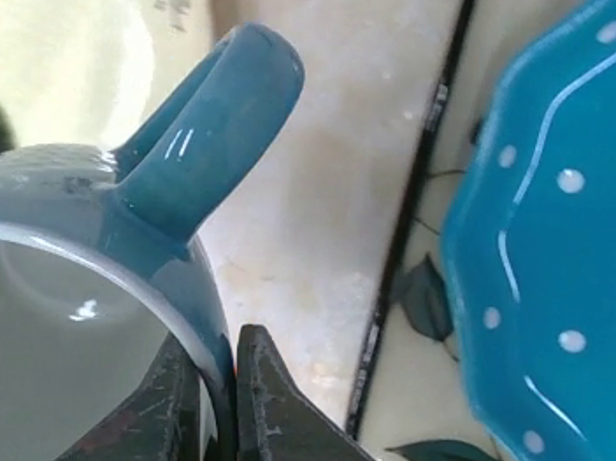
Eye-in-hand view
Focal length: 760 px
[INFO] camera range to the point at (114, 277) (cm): 11.0
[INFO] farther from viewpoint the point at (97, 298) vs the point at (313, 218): point at (313, 218)
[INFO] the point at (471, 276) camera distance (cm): 23.2
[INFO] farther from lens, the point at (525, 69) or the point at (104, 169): point at (525, 69)
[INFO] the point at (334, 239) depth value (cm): 27.7
